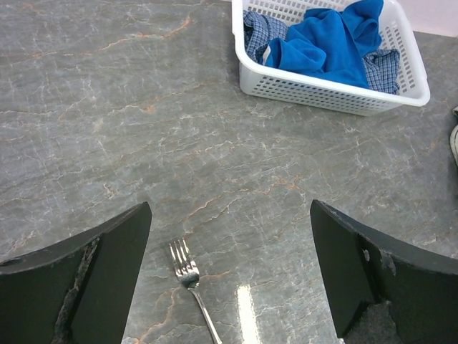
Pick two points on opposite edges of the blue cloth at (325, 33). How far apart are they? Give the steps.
Real size ≈ 18.3 cm
Endpoints: (291, 26), (379, 45)
Apparent size = √((379 - 291)² + (45 - 26)²) = 90 px
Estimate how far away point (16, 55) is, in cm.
40.7
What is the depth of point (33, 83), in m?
0.399
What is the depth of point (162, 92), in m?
0.453
